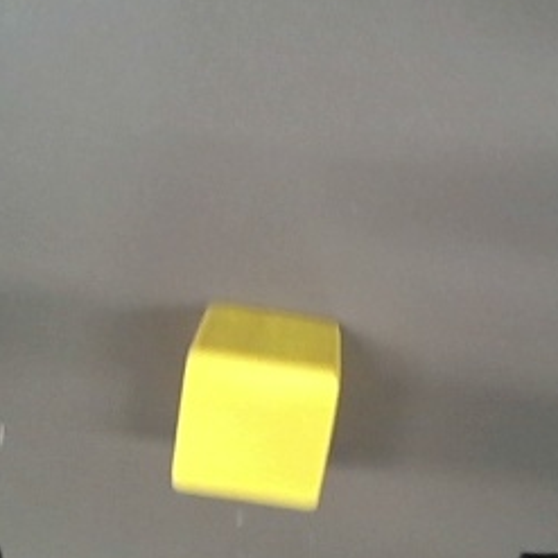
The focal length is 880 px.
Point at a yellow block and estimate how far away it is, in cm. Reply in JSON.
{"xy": [258, 405], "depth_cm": 28.0}
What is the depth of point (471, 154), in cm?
30.6
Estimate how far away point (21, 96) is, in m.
0.302
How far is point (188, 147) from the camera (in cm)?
30.6
